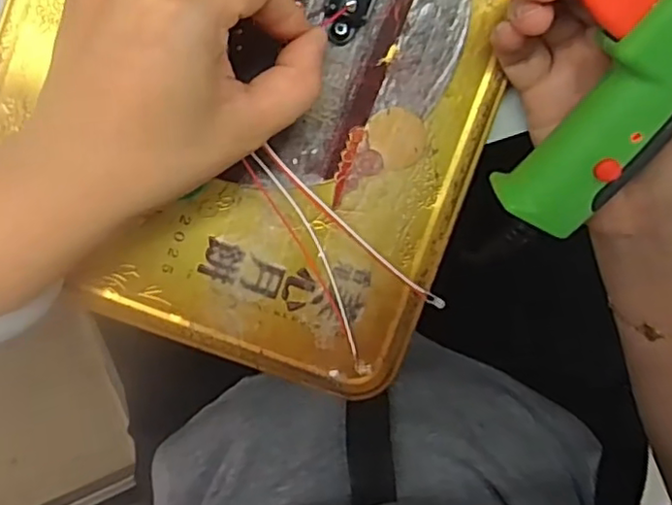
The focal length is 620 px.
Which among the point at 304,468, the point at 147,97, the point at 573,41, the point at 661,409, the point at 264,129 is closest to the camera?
the point at 147,97

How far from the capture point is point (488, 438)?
15.23 inches

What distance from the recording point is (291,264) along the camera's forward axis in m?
0.249

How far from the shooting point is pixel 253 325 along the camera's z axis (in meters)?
0.254

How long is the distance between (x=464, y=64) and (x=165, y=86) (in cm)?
12.5

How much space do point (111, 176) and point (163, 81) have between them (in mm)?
34

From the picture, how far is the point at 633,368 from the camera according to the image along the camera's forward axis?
325 mm

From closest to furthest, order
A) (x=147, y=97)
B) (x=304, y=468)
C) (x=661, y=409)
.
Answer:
(x=147, y=97) < (x=661, y=409) < (x=304, y=468)

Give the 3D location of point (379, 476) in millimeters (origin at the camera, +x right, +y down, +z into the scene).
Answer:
(20, 111, 351)

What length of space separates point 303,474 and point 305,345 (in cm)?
14.7

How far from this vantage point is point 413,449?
377 millimetres

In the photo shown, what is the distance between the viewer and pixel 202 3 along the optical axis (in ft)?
0.514

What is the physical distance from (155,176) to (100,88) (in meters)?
0.031

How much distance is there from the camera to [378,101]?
23.7 cm

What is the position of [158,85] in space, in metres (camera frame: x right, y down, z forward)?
(-0.050, -0.047, 0.164)

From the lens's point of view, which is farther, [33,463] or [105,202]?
[33,463]

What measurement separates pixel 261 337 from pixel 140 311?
0.162 feet

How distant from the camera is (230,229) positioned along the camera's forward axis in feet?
0.802

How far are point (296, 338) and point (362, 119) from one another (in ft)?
0.297

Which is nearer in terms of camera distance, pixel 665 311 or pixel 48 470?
pixel 665 311

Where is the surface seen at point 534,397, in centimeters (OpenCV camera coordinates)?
(12.2, 8.5, 42.5)

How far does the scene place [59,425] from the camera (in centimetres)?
84.8
